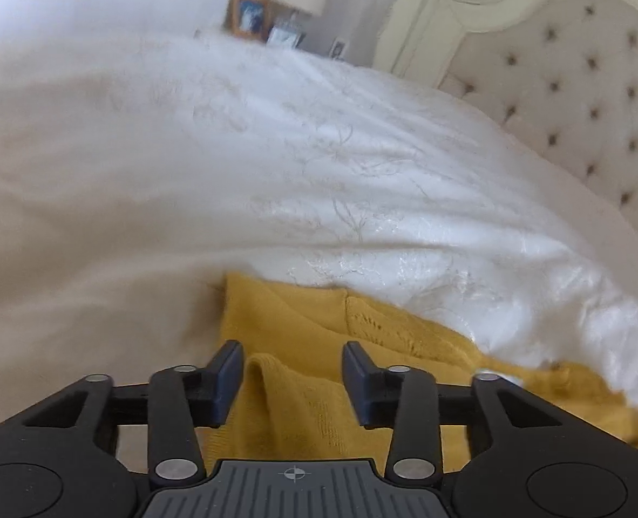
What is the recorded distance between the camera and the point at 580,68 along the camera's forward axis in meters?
0.89

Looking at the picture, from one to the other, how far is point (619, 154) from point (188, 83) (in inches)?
45.99

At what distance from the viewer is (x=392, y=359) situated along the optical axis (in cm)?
22.2

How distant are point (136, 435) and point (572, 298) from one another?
0.47 m

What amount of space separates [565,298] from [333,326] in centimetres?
33.1

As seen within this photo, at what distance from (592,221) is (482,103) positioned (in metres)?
0.56

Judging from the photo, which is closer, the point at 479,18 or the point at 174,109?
the point at 174,109

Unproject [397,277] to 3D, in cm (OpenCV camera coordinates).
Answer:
(5.8, 1.4, 29.4)

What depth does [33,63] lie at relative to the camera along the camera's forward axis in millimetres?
297

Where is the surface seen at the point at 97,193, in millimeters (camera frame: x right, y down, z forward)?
(-140, -42, 225)

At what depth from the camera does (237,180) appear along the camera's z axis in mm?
306

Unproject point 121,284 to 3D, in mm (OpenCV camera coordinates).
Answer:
(-100, 13, 185)

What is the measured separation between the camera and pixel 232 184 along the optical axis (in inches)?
11.77

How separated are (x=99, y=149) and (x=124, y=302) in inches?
5.81

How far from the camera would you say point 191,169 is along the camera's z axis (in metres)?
0.29

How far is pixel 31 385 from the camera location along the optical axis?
12.9cm

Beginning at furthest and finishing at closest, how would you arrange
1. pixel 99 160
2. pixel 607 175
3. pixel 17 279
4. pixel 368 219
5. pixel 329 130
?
pixel 607 175, pixel 329 130, pixel 368 219, pixel 99 160, pixel 17 279

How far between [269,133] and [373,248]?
0.18 metres

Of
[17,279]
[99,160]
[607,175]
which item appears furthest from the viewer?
[607,175]

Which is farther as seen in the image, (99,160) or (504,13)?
(504,13)

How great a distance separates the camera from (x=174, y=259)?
0.21 metres

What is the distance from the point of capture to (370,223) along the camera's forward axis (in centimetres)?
34.0

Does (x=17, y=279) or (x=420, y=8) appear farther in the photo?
(x=420, y=8)
